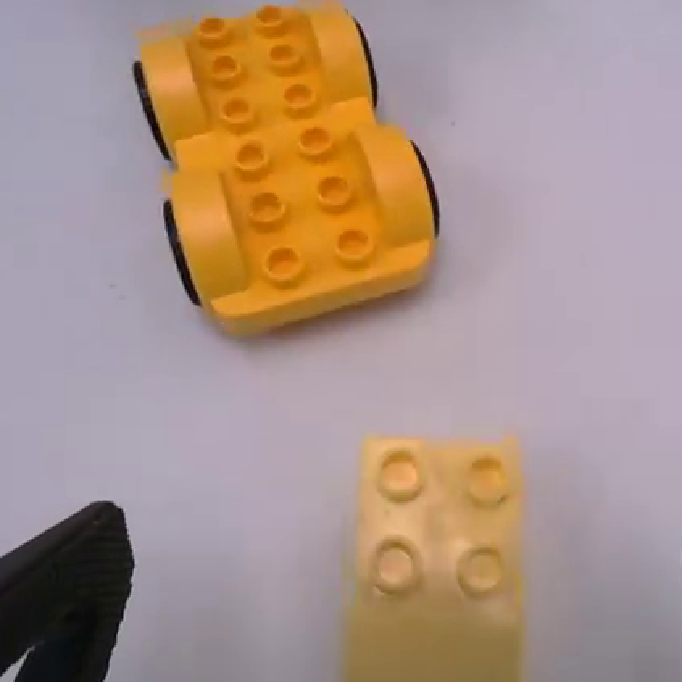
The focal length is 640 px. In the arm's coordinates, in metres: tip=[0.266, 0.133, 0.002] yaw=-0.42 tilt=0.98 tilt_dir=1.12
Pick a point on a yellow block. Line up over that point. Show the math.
Yellow block: at (437, 619)
Spot straight below the gripper: (402, 553)
Error right in the picture ≈ 0.006 m
Error up in the picture ≈ -0.011 m
Picture right, in the arm's axes = (cos(yaw), sin(yaw)) = (cos(-0.42), sin(-0.42)) = (0.913, -0.408)
Picture up, in the arm's axes = (-sin(yaw), cos(yaw)) = (0.408, 0.913)
Move = error right · picture right + error up · picture up = 0.006 · (0.913, -0.408) + (-0.011) · (0.408, 0.913) = (0.001, -0.012) m
New position = tip + move = (0.266, 0.133) + (0.001, -0.012) = (0.267, 0.121) m
Distance to move = √(0.001² + (-0.012)²) = 0.012 m
Lined up to begin with (within 0.02 m)? 0.012 < 0.02, so yes
